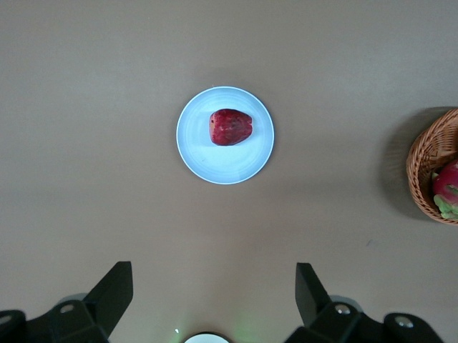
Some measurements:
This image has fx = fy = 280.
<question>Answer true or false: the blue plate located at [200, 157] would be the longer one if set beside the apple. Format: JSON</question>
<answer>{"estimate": "true"}</answer>
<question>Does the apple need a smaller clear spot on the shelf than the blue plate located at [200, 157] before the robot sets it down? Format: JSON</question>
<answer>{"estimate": "yes"}</answer>
